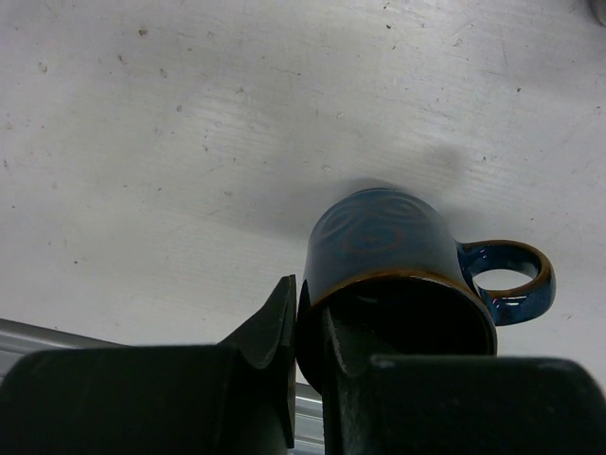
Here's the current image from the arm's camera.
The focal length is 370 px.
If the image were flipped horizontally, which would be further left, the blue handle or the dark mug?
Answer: the blue handle
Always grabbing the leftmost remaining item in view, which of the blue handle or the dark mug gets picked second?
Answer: the blue handle
